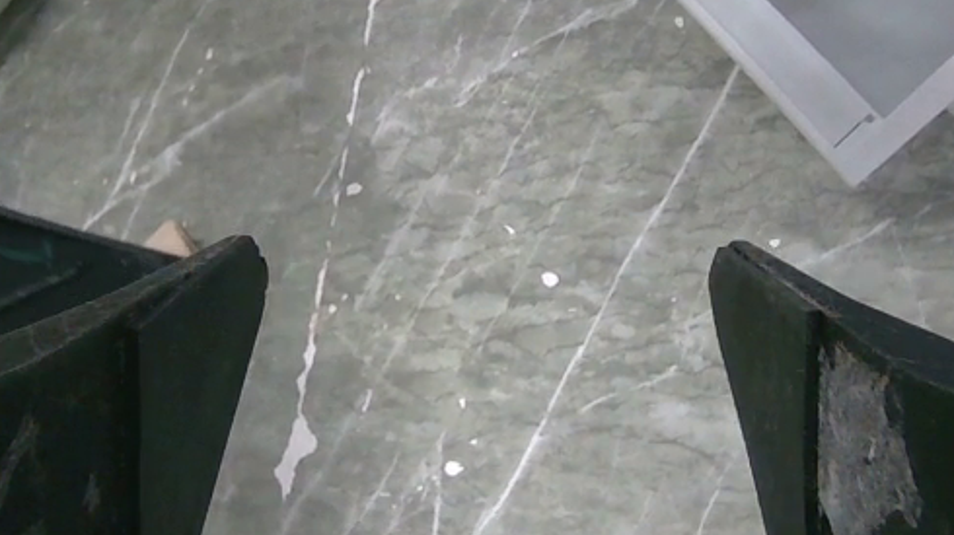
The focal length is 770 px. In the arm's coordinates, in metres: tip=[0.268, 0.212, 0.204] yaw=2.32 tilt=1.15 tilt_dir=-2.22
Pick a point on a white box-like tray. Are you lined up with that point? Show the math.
White box-like tray: at (871, 18)
Where the gripper would land if lowered straight down: (664, 303)
Gap right in the picture ≈ 0.092 m
Gap up in the picture ≈ 0.117 m
Picture right, in the arm's axes = (cos(yaw), sin(yaw)) = (cos(2.32), sin(2.32)) = (-0.681, 0.732)
Picture up, in the arm's axes = (-sin(yaw), cos(yaw)) = (-0.732, -0.681)
Move = gap right × picture right + gap up × picture up = 0.092 × (-0.681, 0.732) + 0.117 × (-0.732, -0.681) = (-0.148, -0.012) m
Target = tip + move = (0.268, 0.212) + (-0.148, -0.012) = (0.120, 0.200) m
Distance to move = √((-0.148)² + (-0.012)²) = 0.148 m
Lined up (within 0.02 m)? 0.148 ≥ 0.02, so no
